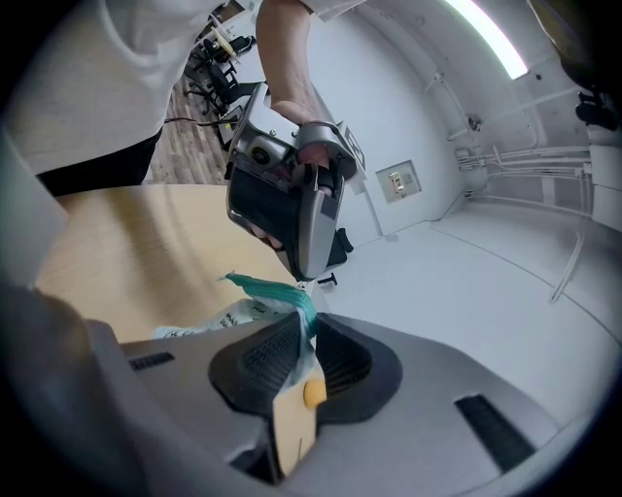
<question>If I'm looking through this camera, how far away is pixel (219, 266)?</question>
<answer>11.1 in, roughly.</answer>
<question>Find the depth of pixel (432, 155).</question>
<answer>It's 58.2 in away.</answer>
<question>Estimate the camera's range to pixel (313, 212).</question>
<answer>4.7 in from the camera.</answer>
